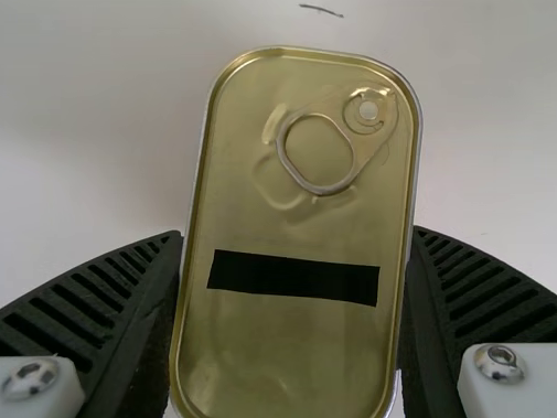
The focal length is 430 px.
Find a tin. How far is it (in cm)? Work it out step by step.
Location: (289, 362)
Endpoints: (187, 238), (405, 263)
Apparent size = √((405 − 187)² + (263 − 238)²) = 219 px
Physical size ≈ 5.8 cm
Distance from the camera = focal length × physical size ÷ apparent size = 430 × 5.8 ÷ 219 = 11.4 cm
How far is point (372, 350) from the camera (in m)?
0.111
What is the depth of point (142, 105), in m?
0.200
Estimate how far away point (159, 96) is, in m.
0.202
